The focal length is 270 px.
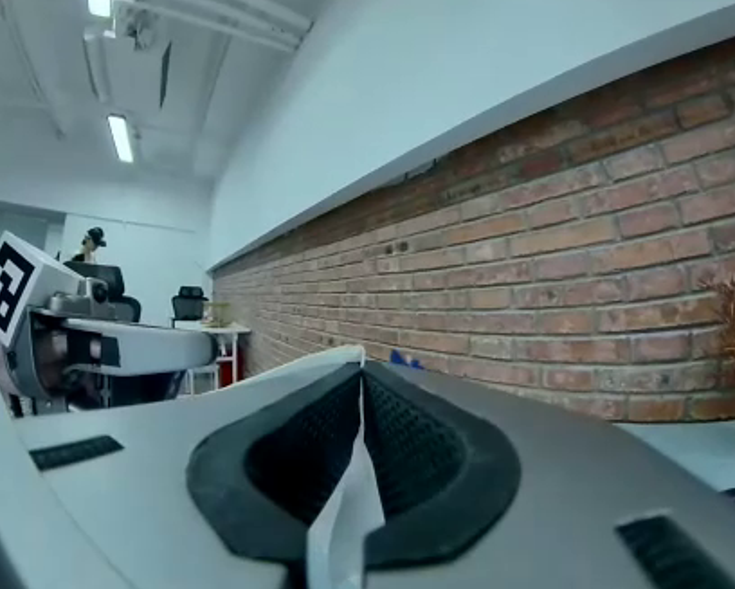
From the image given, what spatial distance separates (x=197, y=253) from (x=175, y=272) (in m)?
0.461

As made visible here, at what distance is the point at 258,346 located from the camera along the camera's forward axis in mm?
2098

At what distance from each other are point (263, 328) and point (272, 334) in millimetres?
194

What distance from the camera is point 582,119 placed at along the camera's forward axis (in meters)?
0.418

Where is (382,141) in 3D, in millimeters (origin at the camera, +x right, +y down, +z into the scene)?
(48, -462, 737)

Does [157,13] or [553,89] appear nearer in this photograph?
[553,89]

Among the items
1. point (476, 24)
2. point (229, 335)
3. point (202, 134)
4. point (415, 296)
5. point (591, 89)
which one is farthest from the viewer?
point (202, 134)

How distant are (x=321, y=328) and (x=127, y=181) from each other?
4584 mm

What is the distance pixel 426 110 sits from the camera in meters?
0.599

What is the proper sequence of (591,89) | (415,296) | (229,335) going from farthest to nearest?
(229,335) → (415,296) → (591,89)

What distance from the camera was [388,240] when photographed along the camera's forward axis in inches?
36.64

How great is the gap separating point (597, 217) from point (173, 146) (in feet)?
15.331

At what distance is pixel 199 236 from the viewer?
12.898 feet

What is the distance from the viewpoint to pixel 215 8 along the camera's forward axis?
988 millimetres

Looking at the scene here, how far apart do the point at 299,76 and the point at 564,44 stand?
1.568m

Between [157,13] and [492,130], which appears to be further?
[157,13]

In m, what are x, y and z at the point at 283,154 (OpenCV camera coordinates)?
(-0.503, -0.812, 1.416)

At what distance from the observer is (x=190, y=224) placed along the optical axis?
12.647ft

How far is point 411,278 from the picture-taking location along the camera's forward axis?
853mm

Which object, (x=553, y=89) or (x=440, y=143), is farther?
(x=440, y=143)

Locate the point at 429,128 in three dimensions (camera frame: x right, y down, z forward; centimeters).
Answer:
(16.2, -41.4, 59.5)

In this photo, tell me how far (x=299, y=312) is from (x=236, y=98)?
2476 mm

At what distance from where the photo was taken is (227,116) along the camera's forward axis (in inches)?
98.70
